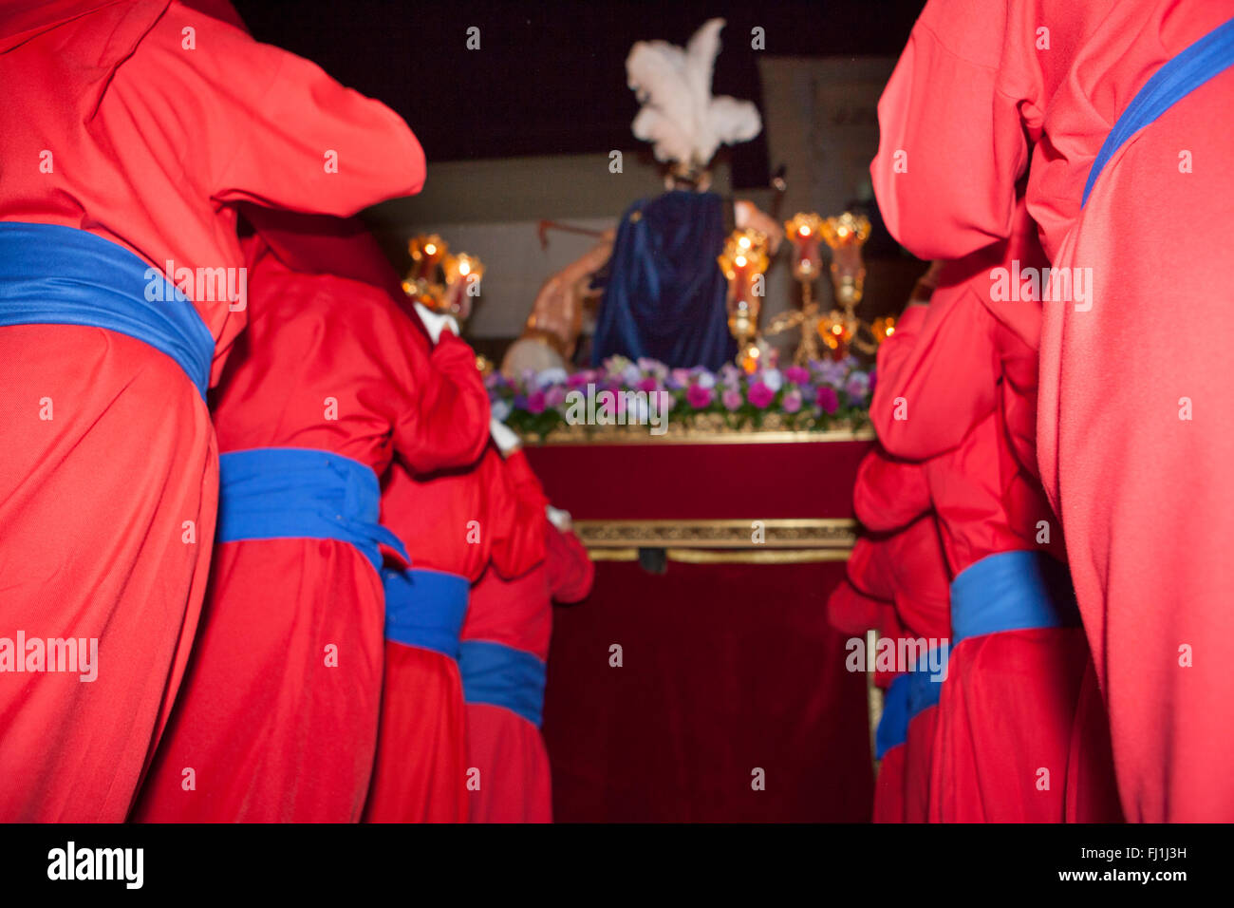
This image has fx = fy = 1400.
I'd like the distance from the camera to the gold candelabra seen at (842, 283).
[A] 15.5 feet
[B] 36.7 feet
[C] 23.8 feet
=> [A]
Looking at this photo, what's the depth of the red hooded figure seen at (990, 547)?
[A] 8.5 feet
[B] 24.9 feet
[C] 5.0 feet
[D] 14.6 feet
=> [A]
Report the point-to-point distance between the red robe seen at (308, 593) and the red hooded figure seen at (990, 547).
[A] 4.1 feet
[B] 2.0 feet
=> [A]
